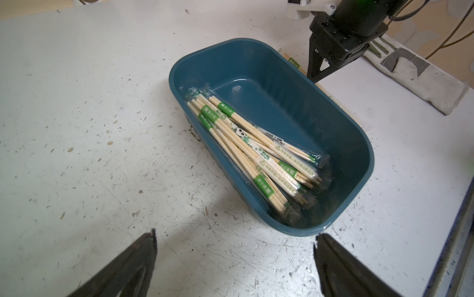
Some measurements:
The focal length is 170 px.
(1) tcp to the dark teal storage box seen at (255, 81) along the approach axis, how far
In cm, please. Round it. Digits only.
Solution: 27
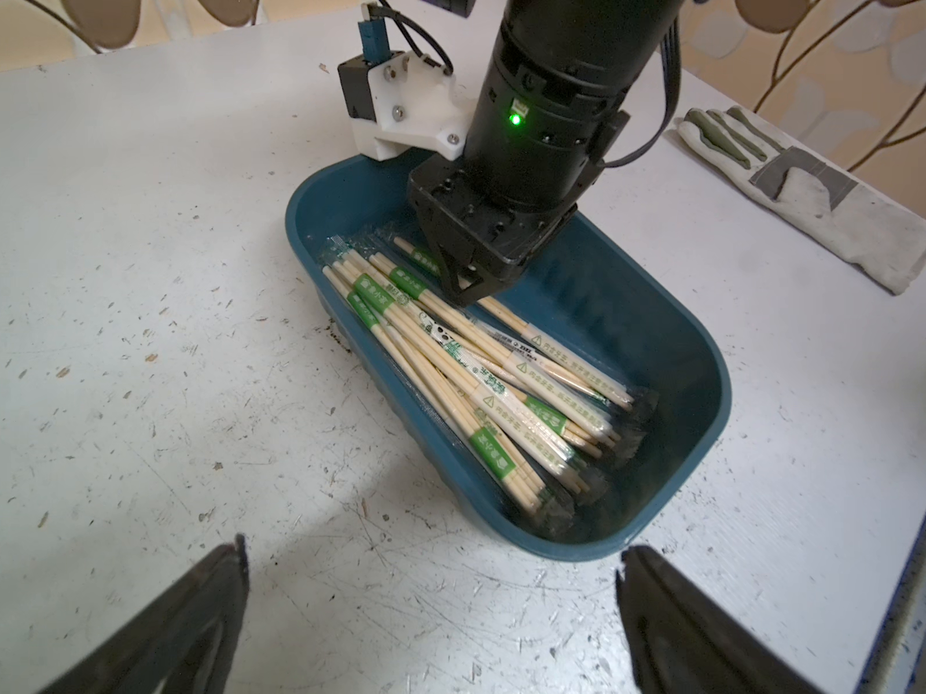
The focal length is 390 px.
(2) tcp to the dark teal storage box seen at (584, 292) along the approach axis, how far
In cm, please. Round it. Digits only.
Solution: 20
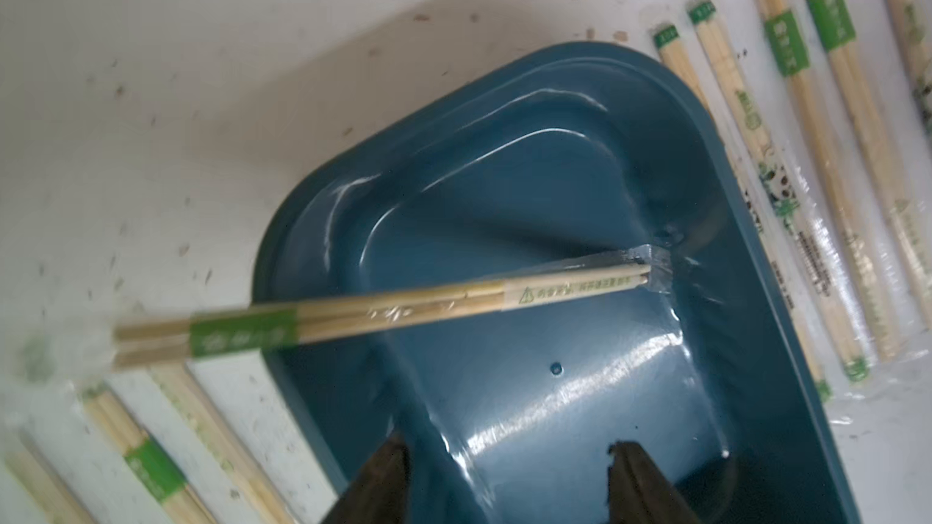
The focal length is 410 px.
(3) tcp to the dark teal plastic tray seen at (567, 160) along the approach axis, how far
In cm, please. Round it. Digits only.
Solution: 12
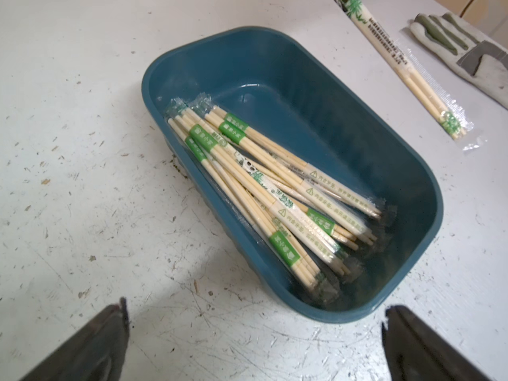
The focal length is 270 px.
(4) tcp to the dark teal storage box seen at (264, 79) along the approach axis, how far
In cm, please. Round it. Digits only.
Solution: 28
